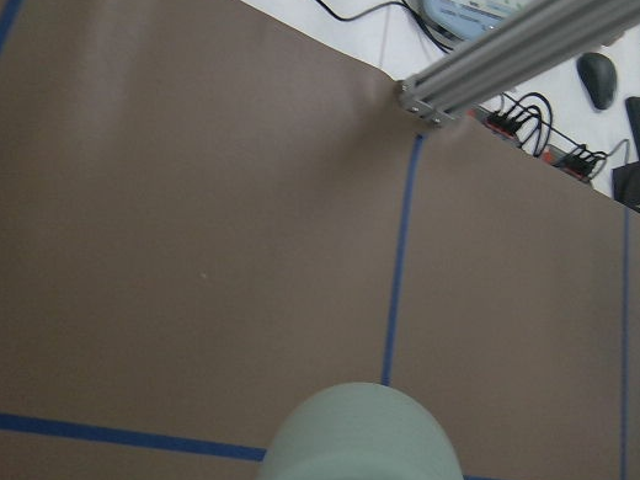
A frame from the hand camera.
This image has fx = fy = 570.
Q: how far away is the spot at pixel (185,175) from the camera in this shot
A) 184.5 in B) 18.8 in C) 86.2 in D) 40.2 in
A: B
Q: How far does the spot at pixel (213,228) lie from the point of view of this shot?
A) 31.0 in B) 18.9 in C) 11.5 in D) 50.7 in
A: B
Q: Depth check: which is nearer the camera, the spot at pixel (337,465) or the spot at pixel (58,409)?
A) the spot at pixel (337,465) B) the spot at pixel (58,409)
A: A
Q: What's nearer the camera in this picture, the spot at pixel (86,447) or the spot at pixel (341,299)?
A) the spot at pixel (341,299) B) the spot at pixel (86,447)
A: B
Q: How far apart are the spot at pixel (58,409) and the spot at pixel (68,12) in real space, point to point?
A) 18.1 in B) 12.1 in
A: B
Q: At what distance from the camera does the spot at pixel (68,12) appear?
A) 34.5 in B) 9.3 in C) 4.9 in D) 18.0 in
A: D
